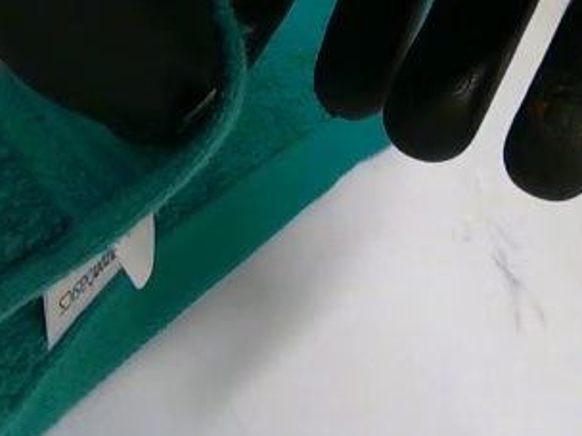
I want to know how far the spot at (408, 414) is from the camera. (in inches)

About 9.3 inches

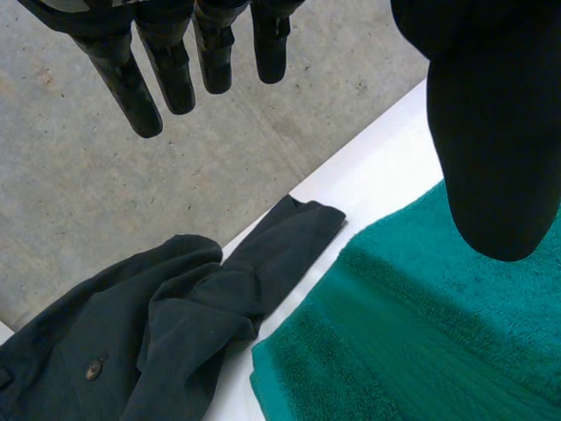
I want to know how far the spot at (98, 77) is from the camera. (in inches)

About 22.7 inches

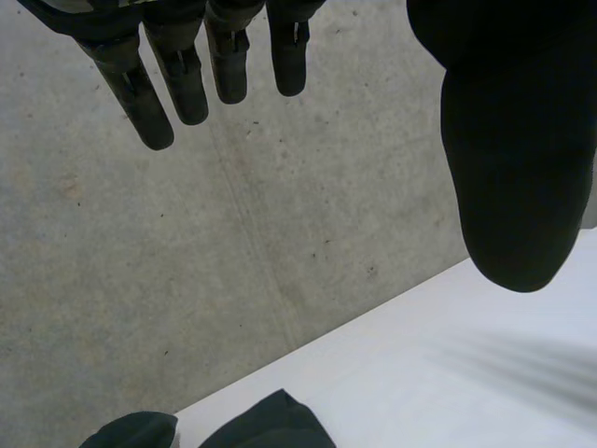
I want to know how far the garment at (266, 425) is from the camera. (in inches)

About 16.5 inches

